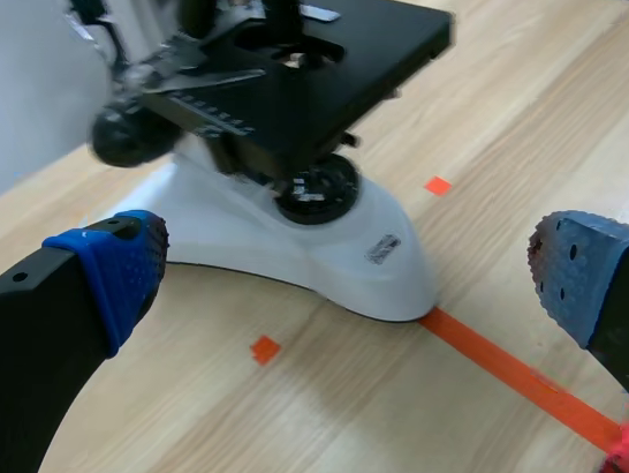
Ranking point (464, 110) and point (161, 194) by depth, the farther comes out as point (464, 110).
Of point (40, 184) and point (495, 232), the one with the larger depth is point (40, 184).
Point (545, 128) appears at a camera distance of 44.5 centimeters.
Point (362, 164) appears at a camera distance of 45.2 centimeters.
